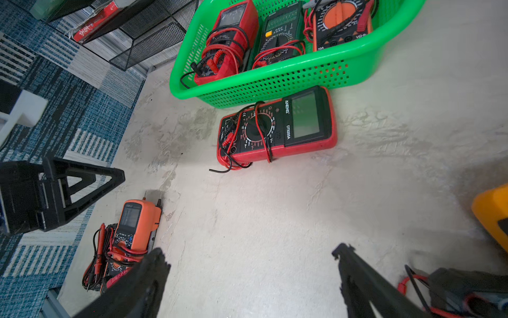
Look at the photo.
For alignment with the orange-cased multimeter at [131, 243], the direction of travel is left.
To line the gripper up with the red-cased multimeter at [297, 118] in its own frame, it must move 0.02 m up.
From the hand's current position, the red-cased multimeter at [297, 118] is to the right.
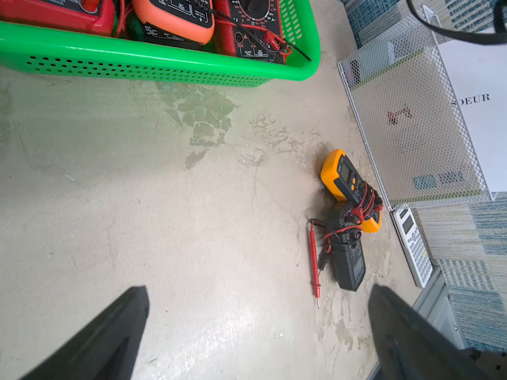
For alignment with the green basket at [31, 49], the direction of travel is left.
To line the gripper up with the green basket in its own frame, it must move 0.08 m up.
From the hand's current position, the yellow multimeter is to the right.
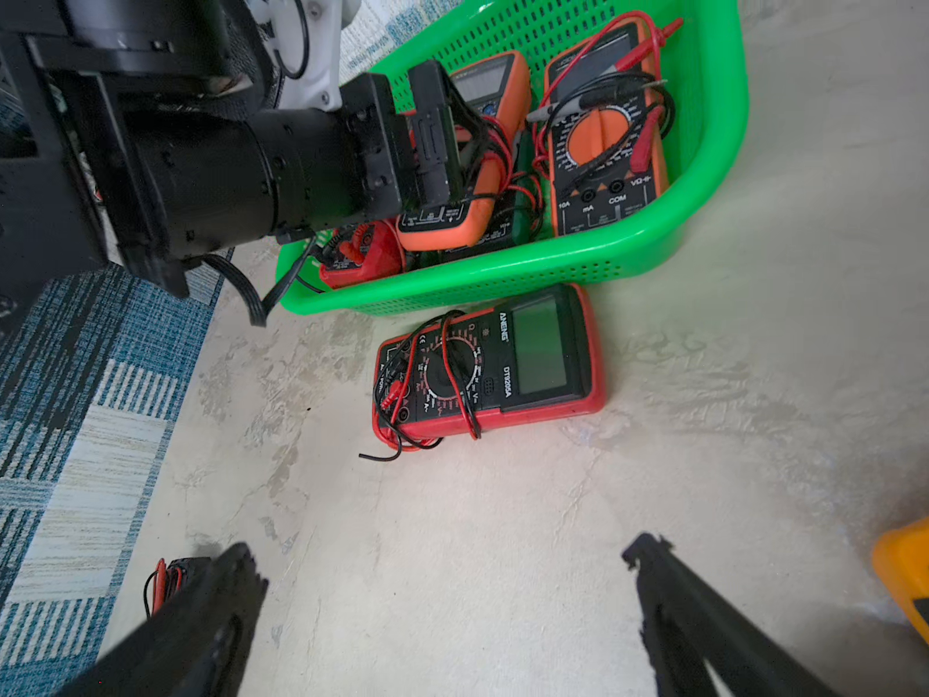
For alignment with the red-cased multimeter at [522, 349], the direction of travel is right.
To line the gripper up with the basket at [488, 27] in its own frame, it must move 0.17 m up.
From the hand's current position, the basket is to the right.
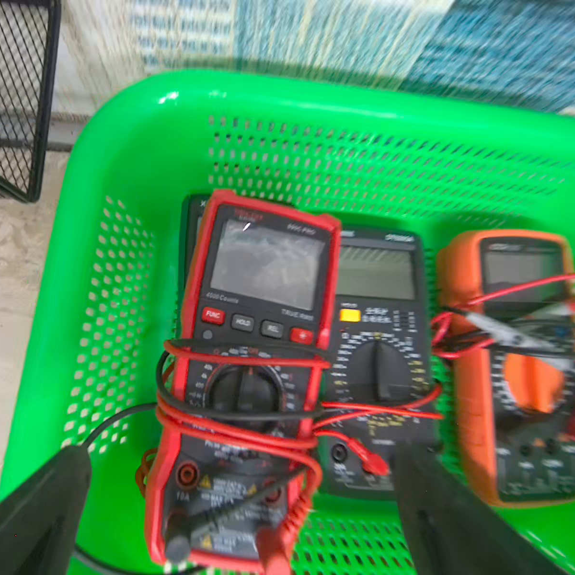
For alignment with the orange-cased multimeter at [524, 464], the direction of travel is right.
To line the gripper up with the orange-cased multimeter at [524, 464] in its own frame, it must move 0.10 m down.
